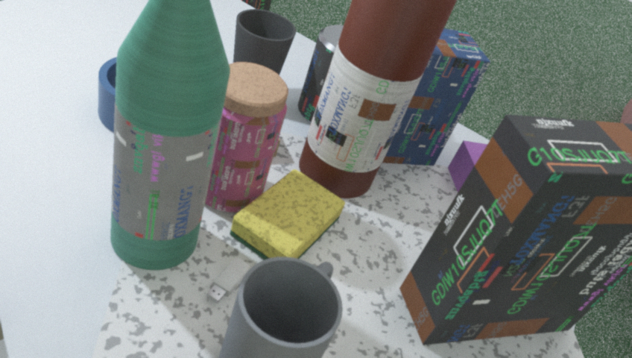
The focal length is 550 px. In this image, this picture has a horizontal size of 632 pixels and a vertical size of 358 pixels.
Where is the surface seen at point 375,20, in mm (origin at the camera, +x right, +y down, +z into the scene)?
(52, -136, 476)

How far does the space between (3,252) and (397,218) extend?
1.243 ft

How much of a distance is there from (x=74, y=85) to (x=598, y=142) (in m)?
0.54

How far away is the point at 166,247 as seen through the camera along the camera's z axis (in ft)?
1.50

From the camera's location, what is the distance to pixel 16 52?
0.64m

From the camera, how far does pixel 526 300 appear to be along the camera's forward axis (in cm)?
48.1

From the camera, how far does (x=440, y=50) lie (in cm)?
58.4

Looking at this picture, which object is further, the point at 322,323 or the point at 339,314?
the point at 322,323

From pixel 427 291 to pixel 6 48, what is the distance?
21.46 inches

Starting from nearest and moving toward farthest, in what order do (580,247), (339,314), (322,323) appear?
(339,314) < (322,323) < (580,247)

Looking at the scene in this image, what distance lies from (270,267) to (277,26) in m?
0.36

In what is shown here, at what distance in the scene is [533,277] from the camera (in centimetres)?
45.3

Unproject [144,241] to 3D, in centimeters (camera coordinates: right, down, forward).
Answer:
(-13.9, 5.1, 44.9)

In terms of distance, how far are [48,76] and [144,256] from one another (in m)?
0.29

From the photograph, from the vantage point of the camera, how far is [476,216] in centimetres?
42.6

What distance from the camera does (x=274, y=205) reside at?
534mm

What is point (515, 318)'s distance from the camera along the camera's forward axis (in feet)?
1.64

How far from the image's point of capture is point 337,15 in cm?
259.5

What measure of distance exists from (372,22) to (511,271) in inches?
9.36

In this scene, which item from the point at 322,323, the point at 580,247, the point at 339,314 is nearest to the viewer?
the point at 339,314

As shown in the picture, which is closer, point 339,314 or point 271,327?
point 339,314

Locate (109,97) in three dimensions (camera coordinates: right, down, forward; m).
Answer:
(-0.208, -0.083, 0.560)

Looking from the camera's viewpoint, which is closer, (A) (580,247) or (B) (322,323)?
(B) (322,323)
